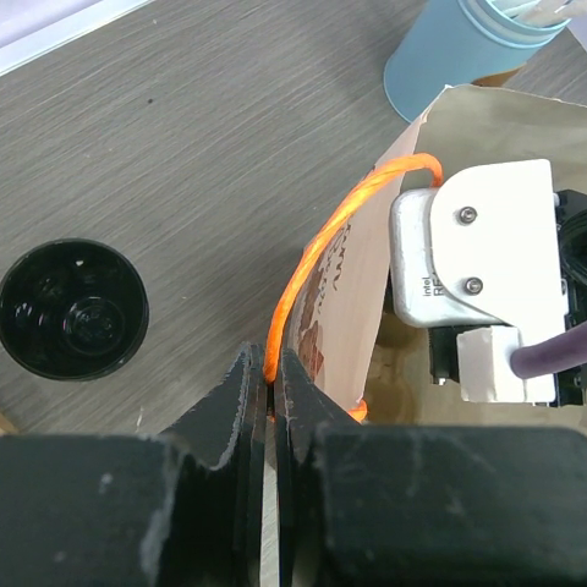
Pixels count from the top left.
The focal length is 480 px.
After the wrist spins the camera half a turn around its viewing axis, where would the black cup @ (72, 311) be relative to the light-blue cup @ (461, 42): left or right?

Right

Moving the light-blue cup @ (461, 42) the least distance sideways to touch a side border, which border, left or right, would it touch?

Right

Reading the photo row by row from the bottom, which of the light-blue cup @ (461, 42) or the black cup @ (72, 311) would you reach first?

The black cup

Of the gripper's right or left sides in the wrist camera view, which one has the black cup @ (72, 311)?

Left

